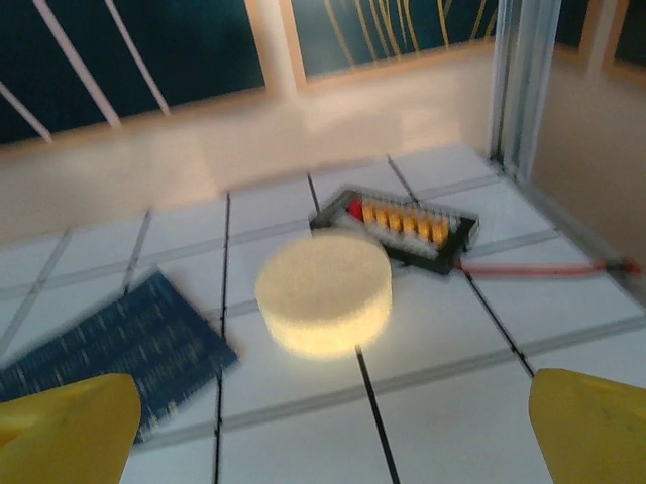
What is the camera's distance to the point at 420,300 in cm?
30.7

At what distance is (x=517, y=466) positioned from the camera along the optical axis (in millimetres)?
208

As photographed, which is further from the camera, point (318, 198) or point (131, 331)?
point (318, 198)

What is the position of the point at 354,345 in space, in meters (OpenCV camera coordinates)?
(0.022, 0.069, 0.278)

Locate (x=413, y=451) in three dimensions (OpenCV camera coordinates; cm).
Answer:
(5.1, 11.6, 22.3)

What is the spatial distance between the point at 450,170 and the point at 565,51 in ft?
0.502

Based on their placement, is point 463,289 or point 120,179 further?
point 120,179

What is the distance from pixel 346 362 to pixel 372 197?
0.177m

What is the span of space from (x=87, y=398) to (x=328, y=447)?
186 mm

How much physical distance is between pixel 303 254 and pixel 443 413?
0.499 feet

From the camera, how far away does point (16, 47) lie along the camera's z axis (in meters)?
0.366

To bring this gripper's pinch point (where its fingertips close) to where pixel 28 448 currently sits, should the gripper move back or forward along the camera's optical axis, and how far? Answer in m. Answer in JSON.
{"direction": "back", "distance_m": 0.031}

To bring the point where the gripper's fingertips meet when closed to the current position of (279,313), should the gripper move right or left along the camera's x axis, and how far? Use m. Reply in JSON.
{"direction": "left", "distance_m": 0.032}

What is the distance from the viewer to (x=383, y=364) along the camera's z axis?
270 millimetres

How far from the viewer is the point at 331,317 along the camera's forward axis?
0.876 ft

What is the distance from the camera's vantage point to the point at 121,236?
452 millimetres

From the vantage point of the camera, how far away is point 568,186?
1.340 ft

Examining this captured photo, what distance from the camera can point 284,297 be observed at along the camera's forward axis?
287 mm

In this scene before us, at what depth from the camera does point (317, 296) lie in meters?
0.282

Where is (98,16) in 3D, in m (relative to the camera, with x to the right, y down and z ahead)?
(-0.205, -0.210, 0.361)

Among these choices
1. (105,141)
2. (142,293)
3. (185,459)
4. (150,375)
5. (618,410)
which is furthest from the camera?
(105,141)

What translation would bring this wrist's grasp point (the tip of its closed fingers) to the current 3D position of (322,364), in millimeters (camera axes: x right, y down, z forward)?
(-2, 48, 185)

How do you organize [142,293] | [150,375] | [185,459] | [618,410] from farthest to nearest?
[142,293]
[150,375]
[185,459]
[618,410]

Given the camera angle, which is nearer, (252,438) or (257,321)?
(252,438)

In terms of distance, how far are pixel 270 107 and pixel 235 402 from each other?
0.306m

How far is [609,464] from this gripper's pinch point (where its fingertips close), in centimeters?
5.4

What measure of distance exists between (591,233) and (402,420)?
26.1 centimetres
